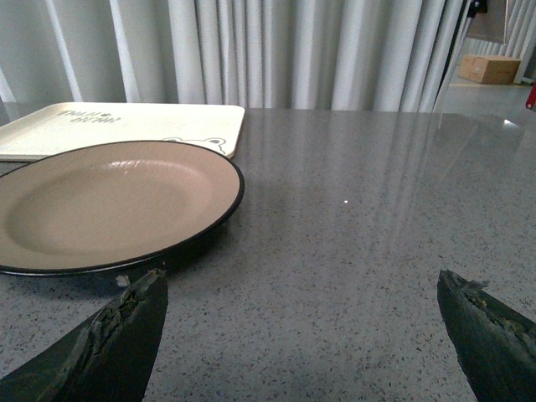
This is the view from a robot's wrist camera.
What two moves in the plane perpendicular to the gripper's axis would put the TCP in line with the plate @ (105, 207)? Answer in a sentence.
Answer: To line the gripper up with the plate @ (105, 207) in its own frame, it should move 6.5 inches left and 3.6 inches down.
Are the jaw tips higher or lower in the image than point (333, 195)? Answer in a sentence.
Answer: In the image, the jaw tips appear lower than point (333, 195).
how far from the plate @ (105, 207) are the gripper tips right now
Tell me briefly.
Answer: Straight-line range from the fingertips to the plate @ (105, 207): 10.7 inches.
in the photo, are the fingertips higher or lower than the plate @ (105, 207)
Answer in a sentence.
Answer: The fingertips are lower in the photo.
